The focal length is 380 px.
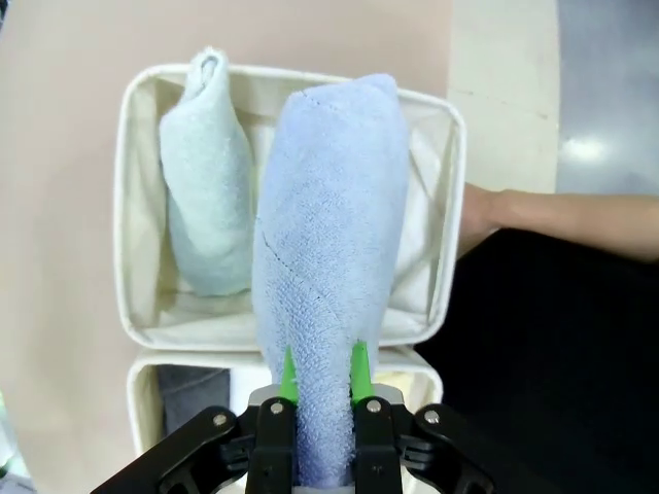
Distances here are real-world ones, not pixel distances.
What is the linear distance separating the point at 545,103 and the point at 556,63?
0.706ft

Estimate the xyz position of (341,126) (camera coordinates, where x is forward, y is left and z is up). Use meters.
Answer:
(0.142, -0.007, 0.053)

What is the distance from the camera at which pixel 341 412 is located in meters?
0.111

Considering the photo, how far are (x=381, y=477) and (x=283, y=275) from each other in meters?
0.078

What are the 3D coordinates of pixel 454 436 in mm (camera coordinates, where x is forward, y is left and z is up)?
(89, -35, -48)

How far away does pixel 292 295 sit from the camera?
0.431ft

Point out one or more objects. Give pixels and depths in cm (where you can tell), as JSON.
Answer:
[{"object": "light blue towel", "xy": [326, 257], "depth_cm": 13.2}, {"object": "pale mint folded towel", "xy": [208, 175]}]

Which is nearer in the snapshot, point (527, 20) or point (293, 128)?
point (293, 128)

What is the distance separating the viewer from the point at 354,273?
0.133 metres

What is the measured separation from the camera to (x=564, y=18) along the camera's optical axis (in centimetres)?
117.6

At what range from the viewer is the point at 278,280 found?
0.447 feet

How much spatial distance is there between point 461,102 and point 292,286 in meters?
1.352

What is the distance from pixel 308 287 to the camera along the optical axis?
0.427ft

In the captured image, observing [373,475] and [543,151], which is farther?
[543,151]

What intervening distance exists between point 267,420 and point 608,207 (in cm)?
35.7

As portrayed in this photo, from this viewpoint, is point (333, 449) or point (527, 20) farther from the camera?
point (527, 20)

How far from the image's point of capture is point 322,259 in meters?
0.132

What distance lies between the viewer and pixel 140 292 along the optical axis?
0.232m
